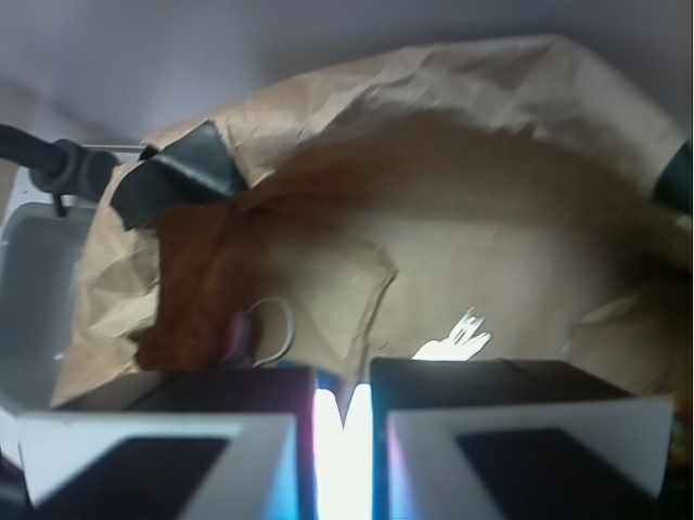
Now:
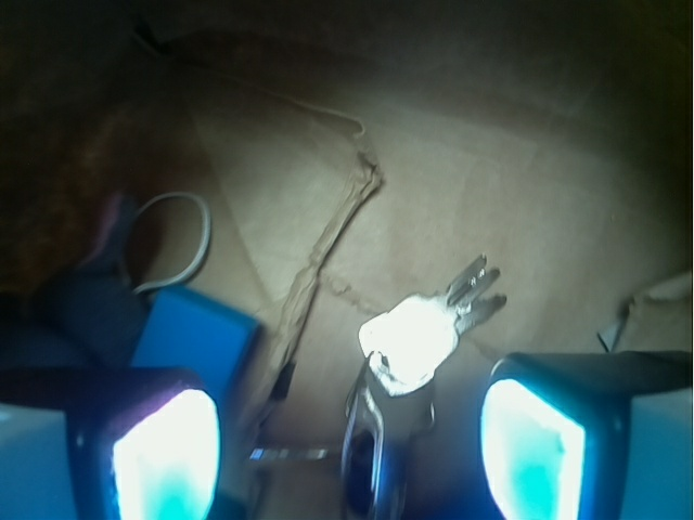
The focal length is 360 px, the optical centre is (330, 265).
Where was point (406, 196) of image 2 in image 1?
[413, 278]
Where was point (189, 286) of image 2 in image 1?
[285, 357]
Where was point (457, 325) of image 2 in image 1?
[462, 355]
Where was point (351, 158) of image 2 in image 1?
[373, 261]
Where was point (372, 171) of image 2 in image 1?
[388, 267]
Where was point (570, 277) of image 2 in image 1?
[533, 314]
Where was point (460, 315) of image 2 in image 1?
[463, 349]
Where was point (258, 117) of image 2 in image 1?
[309, 241]
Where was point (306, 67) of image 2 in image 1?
[334, 205]
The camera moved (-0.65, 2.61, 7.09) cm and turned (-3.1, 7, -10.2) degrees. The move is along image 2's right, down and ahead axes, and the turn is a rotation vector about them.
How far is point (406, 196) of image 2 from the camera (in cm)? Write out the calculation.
Match in image 1: (413, 278)
Lens distortion: small
Corrected for the turn = (413, 278) rotated by (3.1, -7, 10.2) degrees = (366, 269)
Shift in y = 269 − 196 = 73 px
Pixels from centre = 269 − 265 = 4 px
Depth = (focal length × move down − pixels from centre × move ahead) / shift = (360 × 2.61 − 4 × 7.09) / 73 = (939.6 − 28.36) / 73 = 911.24 / 73 = 12.5 cm
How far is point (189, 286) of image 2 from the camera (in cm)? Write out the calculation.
Match in image 1: (285, 357)
Lens distortion: small
Corrected for the turn = (285, 357) rotated by (3.1, -7, 10.2) degrees = (226, 325)
Shift in y = 325 − 286 = 39 px
Pixels from centre = 325 − 265 = 60 px
Depth = (focal length × move down − pixels from centre × move ahead) / shift = (360 × 2.61 − 60 × 7.09) / 39 = (939.6 − 425.4) / 39 = 514.2 / 39 = 13.2 cm
